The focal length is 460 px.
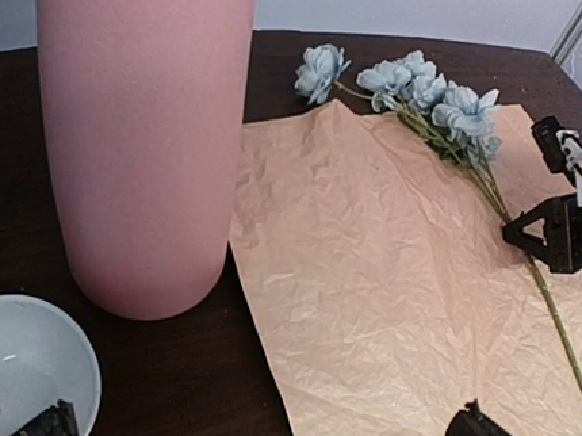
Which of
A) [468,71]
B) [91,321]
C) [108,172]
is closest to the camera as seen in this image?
[108,172]

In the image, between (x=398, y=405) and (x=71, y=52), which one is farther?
(x=398, y=405)

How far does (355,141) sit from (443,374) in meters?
0.24

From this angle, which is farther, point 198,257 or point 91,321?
point 91,321

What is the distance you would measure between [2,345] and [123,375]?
8.7 centimetres

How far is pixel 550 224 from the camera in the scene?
1.244 ft

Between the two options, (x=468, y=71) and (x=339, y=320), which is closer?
(x=339, y=320)

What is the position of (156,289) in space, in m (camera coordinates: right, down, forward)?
(-0.084, 0.045, 0.275)

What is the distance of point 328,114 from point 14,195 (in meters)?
0.33

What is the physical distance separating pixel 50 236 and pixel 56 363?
0.398 ft

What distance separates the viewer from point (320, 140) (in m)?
0.45

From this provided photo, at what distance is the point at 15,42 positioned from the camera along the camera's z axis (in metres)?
0.46

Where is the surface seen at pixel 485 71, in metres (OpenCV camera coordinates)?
(0.323, -0.238, 0.678)

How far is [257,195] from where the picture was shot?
38.8cm

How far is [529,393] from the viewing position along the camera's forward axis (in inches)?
13.93

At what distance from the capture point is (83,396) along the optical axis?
23.9 centimetres

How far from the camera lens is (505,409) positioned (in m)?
0.34

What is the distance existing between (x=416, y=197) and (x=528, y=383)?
20.9 centimetres

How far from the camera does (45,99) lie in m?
0.18

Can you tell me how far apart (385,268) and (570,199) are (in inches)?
7.36

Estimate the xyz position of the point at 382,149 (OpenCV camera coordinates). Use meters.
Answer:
(0.094, -0.069, 0.456)

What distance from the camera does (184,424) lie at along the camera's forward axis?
282 millimetres

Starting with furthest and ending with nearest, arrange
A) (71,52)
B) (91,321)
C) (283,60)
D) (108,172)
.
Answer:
(283,60), (91,321), (108,172), (71,52)
